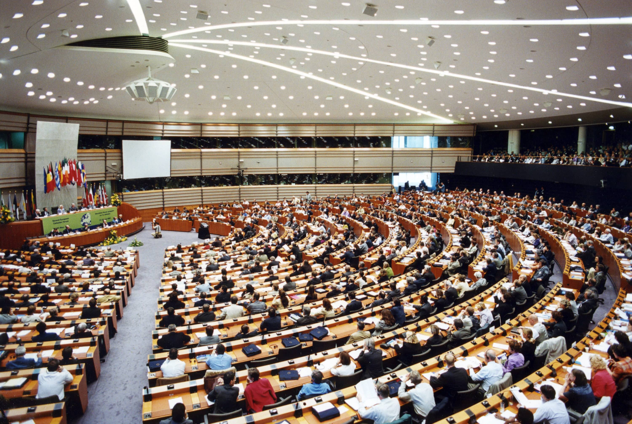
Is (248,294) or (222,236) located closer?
(248,294)

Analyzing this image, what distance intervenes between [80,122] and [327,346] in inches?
968

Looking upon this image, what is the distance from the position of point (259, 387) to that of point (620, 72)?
14391 mm

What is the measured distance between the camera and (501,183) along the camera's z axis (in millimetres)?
31938

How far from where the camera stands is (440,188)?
112 ft

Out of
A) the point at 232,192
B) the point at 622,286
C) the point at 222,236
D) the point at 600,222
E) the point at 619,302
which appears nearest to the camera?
the point at 619,302

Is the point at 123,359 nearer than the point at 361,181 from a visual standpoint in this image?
Yes

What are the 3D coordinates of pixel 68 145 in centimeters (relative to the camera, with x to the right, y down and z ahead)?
(-1349, -364, 2223)

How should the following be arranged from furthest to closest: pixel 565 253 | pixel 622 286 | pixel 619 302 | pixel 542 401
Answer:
1. pixel 565 253
2. pixel 622 286
3. pixel 619 302
4. pixel 542 401

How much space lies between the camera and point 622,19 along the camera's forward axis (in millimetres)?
8797

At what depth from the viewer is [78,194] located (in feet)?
80.2

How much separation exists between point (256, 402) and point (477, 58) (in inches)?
525

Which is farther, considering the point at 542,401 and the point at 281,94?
the point at 281,94

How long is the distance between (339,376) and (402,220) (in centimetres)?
1595

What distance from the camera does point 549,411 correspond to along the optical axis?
174 inches

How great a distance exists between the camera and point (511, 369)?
5.72 metres

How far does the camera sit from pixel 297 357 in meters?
6.71

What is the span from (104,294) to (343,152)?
26404 millimetres

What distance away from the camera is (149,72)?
19.0 metres

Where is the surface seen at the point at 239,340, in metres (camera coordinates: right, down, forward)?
(-1.36, 2.27, 7.25)

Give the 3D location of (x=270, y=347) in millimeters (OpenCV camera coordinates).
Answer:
(-795, 2343, 7086)

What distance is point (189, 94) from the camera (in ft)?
81.5

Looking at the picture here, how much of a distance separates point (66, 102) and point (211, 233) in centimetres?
1026
